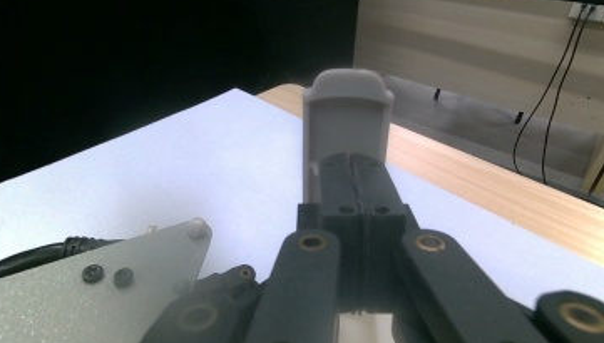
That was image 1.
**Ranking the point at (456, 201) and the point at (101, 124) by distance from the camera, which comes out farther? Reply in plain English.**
The farther one is the point at (101, 124).

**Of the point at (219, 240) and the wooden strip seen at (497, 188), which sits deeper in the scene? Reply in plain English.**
The wooden strip seen at (497, 188), by depth.

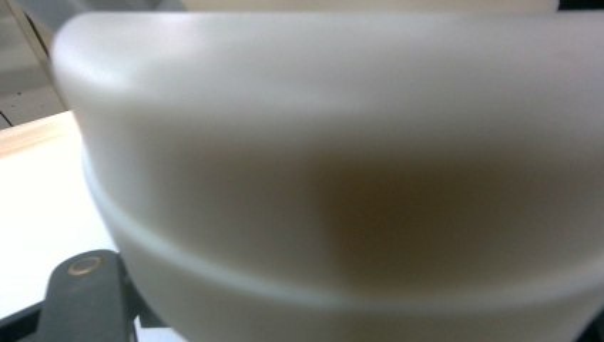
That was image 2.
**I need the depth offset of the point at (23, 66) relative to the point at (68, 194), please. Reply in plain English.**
About 82.8 centimetres further away.

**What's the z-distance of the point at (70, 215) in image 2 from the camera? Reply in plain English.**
16.8 centimetres.

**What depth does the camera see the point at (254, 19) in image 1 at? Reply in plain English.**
89.3 centimetres or so.

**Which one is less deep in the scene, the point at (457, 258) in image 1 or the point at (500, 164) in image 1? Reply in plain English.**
The point at (457, 258) in image 1 is closer to the camera.

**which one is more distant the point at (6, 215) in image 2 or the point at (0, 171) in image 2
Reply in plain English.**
The point at (0, 171) in image 2 lies farther out.

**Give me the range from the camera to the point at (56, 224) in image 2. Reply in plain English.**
Its depth is about 16.3 centimetres.

